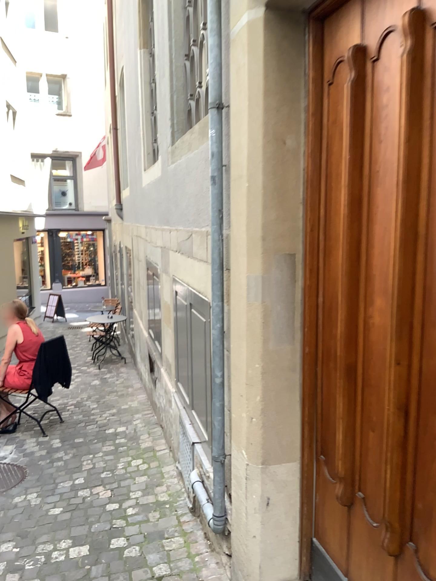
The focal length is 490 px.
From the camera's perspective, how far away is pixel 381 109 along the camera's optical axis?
4.41 feet

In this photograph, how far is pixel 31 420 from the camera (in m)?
4.70

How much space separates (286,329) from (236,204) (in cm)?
50

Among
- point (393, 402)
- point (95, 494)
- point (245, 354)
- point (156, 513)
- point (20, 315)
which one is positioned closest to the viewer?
point (393, 402)

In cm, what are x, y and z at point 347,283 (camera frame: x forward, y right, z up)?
(151, 40, 2)

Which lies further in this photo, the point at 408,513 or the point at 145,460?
the point at 145,460

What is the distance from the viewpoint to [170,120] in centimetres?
343

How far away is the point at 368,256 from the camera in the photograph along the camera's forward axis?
1.44 meters

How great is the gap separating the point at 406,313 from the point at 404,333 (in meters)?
0.05

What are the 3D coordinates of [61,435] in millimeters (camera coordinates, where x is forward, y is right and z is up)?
(4324, -1404, -1310)

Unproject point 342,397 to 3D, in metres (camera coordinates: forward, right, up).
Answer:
(1.59, 0.41, -0.35)

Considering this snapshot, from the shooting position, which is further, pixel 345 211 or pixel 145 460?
pixel 145 460

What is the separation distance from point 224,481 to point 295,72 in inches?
66.9

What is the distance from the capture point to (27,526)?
2.81 meters

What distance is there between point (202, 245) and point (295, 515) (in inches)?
50.0

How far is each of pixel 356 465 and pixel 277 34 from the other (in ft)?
4.73

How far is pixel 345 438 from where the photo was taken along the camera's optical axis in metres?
1.60

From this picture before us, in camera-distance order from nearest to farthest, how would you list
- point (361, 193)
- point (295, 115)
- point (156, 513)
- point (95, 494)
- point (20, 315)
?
point (361, 193) → point (295, 115) → point (156, 513) → point (95, 494) → point (20, 315)

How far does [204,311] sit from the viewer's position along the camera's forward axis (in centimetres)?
242

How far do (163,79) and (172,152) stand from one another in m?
0.67

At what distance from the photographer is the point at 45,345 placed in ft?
15.1

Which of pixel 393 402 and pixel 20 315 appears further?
pixel 20 315

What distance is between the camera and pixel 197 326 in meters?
2.63
